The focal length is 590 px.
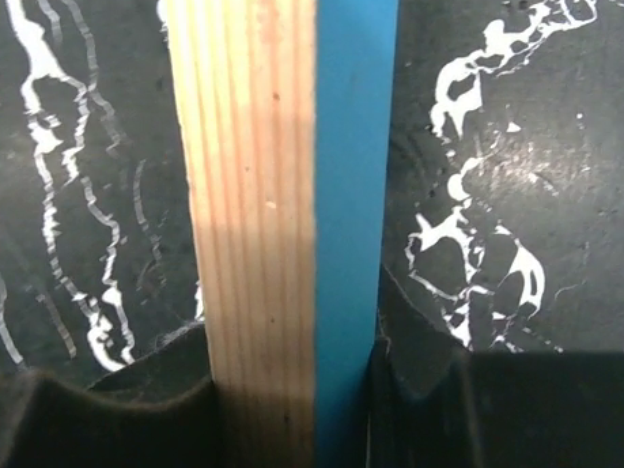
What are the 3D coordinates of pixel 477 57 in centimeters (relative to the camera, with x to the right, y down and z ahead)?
(5.5, -5.9, 19.0)

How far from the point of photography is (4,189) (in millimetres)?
242

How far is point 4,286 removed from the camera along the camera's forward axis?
262 mm

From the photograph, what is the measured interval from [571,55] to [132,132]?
0.157 m

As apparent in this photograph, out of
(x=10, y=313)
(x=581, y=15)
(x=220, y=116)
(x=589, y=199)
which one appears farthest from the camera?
(x=10, y=313)

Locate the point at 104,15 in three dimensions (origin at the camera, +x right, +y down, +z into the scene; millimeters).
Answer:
(-72, -76, 206)

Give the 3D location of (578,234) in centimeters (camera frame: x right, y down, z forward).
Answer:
(9.7, 0.0, 20.9)

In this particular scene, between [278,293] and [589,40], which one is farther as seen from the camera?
[589,40]

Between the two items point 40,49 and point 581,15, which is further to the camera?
point 40,49

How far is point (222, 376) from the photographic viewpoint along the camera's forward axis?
8.0cm

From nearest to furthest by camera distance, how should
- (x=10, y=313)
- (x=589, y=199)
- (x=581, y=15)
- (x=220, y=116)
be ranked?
1. (x=220, y=116)
2. (x=581, y=15)
3. (x=589, y=199)
4. (x=10, y=313)

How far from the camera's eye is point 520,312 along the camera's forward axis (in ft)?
0.741

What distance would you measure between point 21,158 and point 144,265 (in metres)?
0.063

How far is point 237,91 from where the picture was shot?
62mm

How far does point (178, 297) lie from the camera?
0.819ft

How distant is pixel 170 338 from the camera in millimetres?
259

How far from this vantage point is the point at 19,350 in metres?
0.276

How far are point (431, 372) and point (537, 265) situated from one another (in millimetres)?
155

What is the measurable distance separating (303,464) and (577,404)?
0.194 feet

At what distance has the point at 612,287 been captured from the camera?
0.215 meters

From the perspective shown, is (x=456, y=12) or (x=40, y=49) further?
(x=40, y=49)
